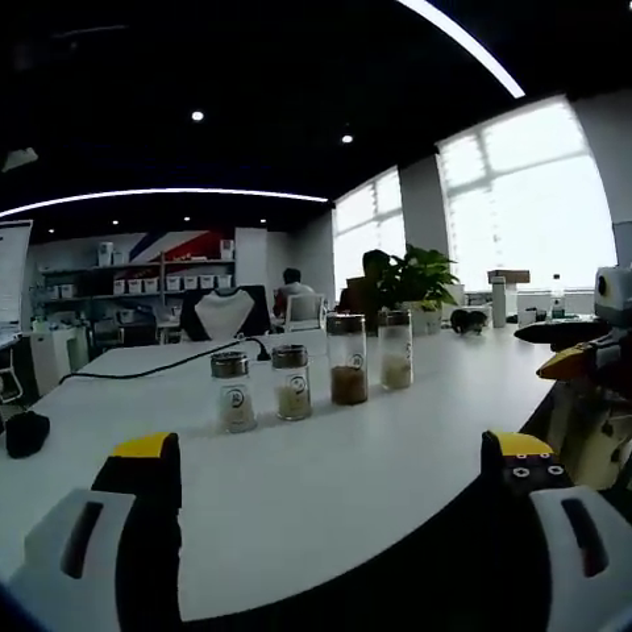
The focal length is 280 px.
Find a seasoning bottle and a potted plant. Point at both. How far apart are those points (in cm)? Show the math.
Seasoning bottle: at (345, 328), depth ≈ 36.0 cm
Potted plant: at (412, 283), depth ≈ 103.8 cm
Gap across the image ≈ 32.4 cm
Depth gap = 103.8 − 36.0 = 67.8 cm
Total distance = √(gap across the image² + depth gap²) = √(32.4² + 67.8²) = 75.1 cm
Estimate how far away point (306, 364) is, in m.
0.331
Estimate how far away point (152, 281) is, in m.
4.226
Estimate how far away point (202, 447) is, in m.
0.241
